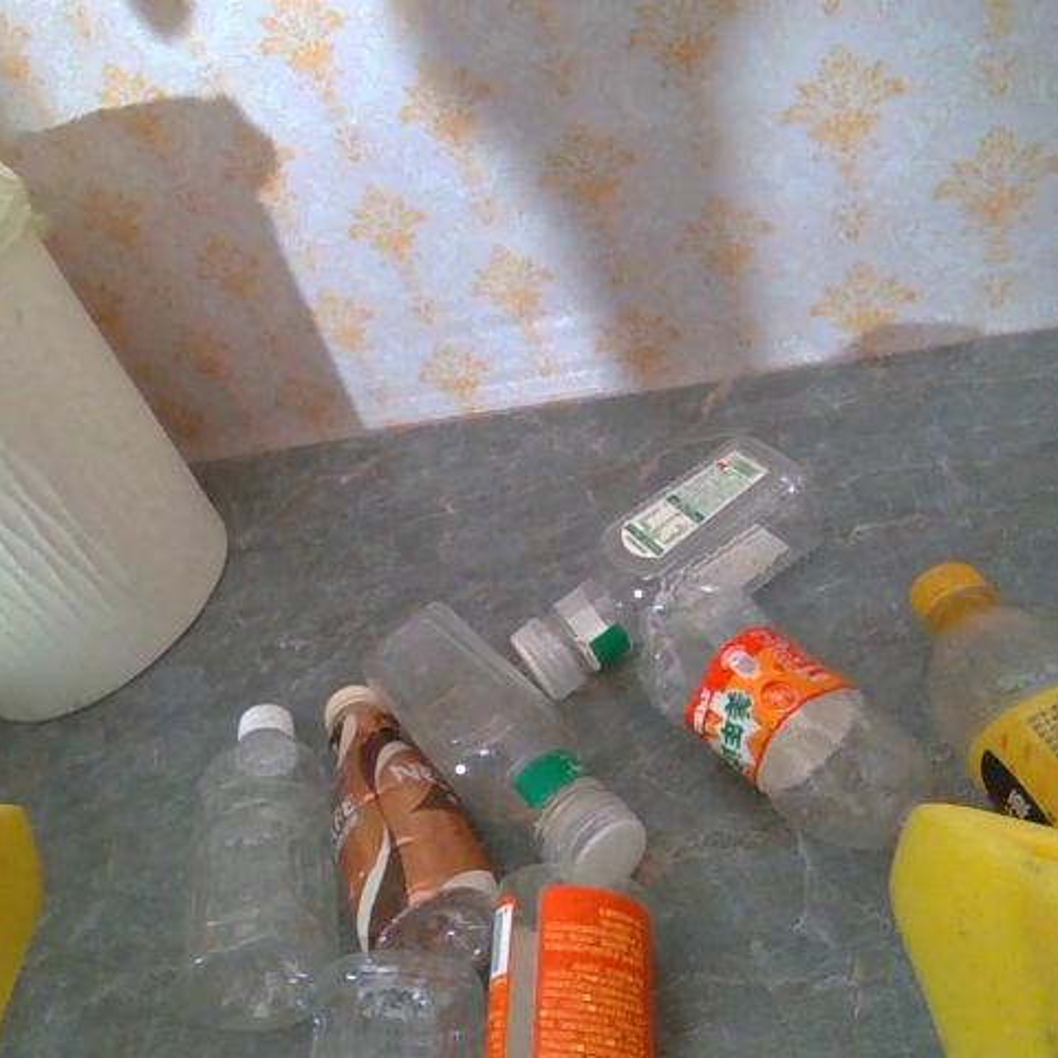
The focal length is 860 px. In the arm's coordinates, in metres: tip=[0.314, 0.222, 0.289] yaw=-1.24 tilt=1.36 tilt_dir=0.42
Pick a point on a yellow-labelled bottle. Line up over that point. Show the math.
Yellow-labelled bottle: pixel (1050, 706)
Going straight down, the gripper lands: below the image
Error right in the image: about 0.126 m
Error up in the image: about 0.133 m
Image right, in the arm's axes = (cos(yaw), sin(yaw)) = (cos(-1.24), sin(-1.24)) = (0.325, -0.946)
Image up, in the arm's axes = (-sin(yaw), cos(yaw)) = (0.946, 0.325)
Move = error right * image right + error up * image up = 0.126 * (0.325, -0.946) + 0.133 * (0.946, 0.325) = (0.167, -0.076) m
Goal = tip + move = (0.314, 0.222) + (0.167, -0.076) = (0.481, 0.146) m
Distance to move = sqrt(0.167^2 + (-0.076)^2) = 0.183 m
Lined up before the move (within 0.02 m)? 0.183 >= 0.02, so no
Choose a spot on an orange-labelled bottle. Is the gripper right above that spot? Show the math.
Orange-labelled bottle: pixel (576, 970)
Going straight down, the gripper lands: below the image
Error right in the image: about -0.047 m
Error up in the image: about 0.078 m
Image right, in the arm's axes = (cos(yaw), sin(yaw)) = (cos(-1.24), sin(-1.24)) = (0.325, -0.946)
Image up, in the arm's axes = (-sin(yaw), cos(yaw)) = (0.946, 0.325)
Move = error right * image right + error up * image up = -0.047 * (0.325, -0.946) + 0.078 * (0.946, 0.325) = (0.059, 0.070) m
Goal = tip + move = (0.314, 0.222) + (0.059, 0.070) = (0.373, 0.292) m
Distance to move = sqrt(0.059^2 + 0.070^2) = 0.092 m
Lined up (within 0.02 m)? 0.092 >= 0.02, so no
